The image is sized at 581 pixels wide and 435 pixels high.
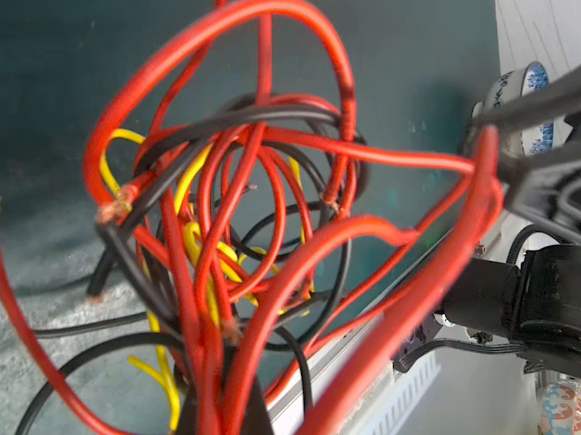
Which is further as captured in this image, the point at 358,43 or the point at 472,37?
the point at 472,37

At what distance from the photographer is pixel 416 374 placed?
43.9 centimetres

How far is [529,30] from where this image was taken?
1.946 feet

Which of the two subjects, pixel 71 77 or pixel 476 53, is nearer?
pixel 71 77

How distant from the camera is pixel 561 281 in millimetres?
372

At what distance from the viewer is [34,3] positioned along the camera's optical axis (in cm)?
14.8

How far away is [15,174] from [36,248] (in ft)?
0.10

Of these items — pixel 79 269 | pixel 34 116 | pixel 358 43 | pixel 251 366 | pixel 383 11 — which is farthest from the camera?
pixel 383 11

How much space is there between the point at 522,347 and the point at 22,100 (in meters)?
0.40

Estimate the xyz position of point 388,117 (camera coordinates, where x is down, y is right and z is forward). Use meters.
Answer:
(-0.084, 0.081, 0.374)

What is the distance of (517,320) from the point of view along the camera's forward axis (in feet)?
1.29

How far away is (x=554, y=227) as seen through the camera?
0.14 metres

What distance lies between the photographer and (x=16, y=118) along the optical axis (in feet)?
0.48

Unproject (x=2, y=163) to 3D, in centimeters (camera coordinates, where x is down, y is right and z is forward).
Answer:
(-2.0, -11.6, 14.5)

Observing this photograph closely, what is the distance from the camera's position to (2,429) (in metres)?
0.16

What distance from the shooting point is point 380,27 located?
1.165 ft

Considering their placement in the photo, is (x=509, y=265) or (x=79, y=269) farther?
(x=509, y=265)

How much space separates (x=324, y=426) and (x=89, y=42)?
172 mm

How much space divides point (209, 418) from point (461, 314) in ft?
1.27

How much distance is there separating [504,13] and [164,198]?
612 mm

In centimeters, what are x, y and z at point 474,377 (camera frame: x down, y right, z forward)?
(17.1, 20.6, 55.4)

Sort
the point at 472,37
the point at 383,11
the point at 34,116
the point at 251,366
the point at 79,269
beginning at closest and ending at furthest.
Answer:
the point at 251,366 → the point at 34,116 → the point at 79,269 → the point at 383,11 → the point at 472,37

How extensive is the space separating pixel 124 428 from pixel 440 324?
0.33 meters
